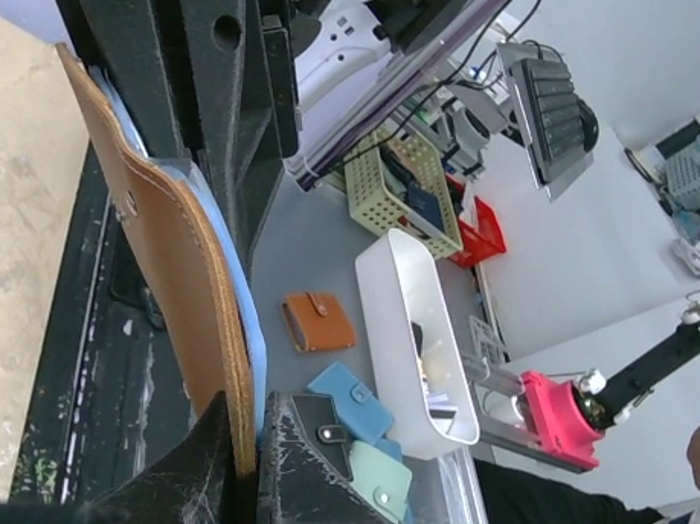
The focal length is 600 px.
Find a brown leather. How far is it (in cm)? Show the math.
Pixel: (317, 323)
Edge pixels: (313, 292), (325, 351)
Apparent size = √((325 - 313)² + (351 - 292)²) = 60 px
Physical size ≈ 8.1 cm
Depth = focal length · physical size / apparent size = 600 · 8.1 / 60 = 81.0 cm
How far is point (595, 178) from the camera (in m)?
2.884
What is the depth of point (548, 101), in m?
0.732
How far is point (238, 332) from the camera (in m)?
0.111
